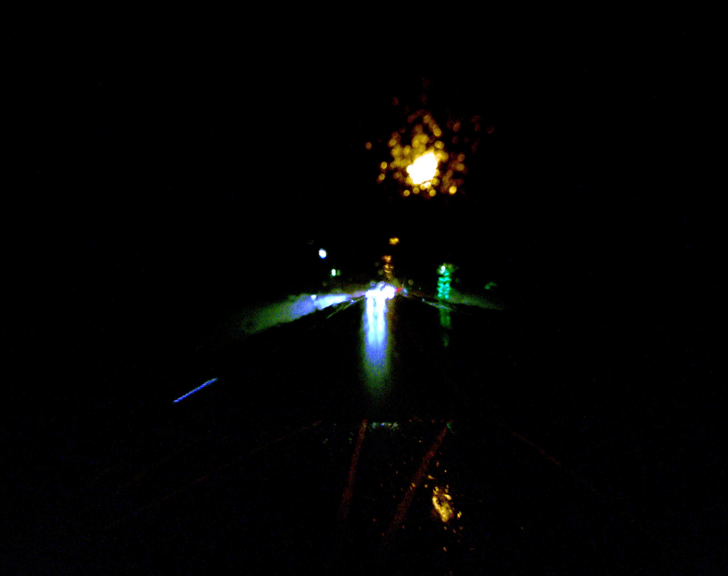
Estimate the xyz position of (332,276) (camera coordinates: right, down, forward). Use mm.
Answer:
(-3023, -1327, 23642)

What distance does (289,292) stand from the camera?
11.9 m

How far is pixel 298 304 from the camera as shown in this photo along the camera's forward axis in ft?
43.4

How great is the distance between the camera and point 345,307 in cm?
2147

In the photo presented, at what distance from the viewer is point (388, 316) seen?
14581mm

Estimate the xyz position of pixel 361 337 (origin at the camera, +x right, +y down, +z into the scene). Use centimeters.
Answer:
(-14, 158, 873)

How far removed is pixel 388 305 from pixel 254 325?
15923 mm

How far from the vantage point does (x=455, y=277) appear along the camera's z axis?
68.3 ft

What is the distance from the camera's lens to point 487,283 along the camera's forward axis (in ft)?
48.1

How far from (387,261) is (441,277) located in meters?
8.98

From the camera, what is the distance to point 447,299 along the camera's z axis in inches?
906

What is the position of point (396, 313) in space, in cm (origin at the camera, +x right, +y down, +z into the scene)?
(188, 139, 1568)

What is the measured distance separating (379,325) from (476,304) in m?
8.02

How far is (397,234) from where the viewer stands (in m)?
16.3

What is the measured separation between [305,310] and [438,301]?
42.1 ft

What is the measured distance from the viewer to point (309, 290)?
51.3 ft
